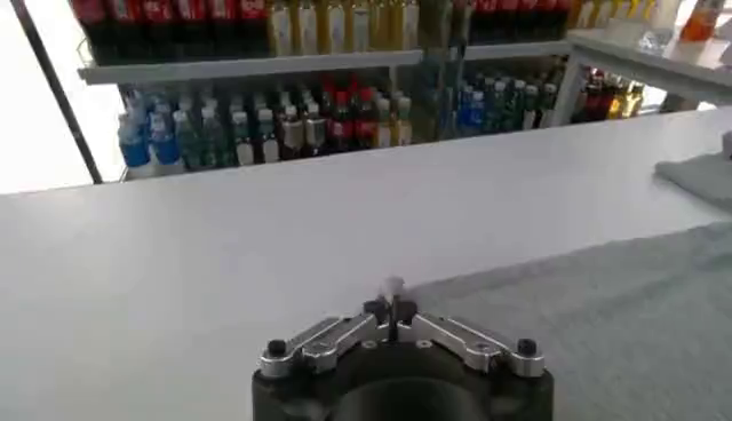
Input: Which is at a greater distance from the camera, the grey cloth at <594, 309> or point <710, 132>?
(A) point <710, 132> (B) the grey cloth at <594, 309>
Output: (A)
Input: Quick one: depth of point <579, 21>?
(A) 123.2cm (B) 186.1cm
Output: (A)
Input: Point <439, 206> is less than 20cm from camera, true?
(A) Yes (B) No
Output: (B)
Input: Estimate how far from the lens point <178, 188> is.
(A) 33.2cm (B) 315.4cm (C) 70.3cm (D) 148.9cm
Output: (A)
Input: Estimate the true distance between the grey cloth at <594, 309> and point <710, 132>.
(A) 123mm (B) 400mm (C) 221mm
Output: (B)
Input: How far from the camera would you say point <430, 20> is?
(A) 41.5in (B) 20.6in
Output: (A)
